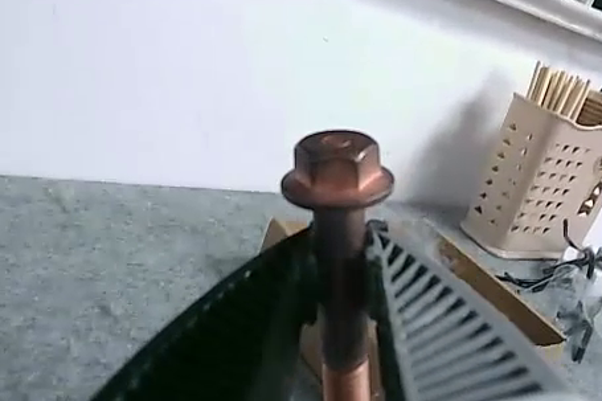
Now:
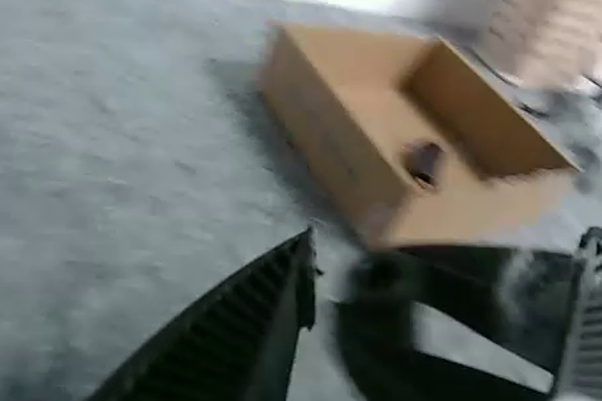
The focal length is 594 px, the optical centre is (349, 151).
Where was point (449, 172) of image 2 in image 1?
hidden
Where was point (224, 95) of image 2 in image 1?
hidden
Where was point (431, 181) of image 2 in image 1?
hidden
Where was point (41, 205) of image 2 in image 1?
out of view
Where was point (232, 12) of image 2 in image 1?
[231, 210]
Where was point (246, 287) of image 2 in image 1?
on the gripper
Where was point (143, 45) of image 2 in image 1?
[147, 249]
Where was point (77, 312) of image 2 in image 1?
out of view
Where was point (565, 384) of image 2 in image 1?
on the gripper
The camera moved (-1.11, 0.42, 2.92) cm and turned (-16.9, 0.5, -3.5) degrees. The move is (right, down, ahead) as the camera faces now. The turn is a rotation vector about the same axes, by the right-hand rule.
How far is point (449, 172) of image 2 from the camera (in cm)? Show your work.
Match in image 1: hidden, so can't triangulate
Estimated depth ≈ 39.8 cm
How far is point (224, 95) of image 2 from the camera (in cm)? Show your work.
Match in image 1: hidden, so can't triangulate
Estimated depth ≈ 36.8 cm
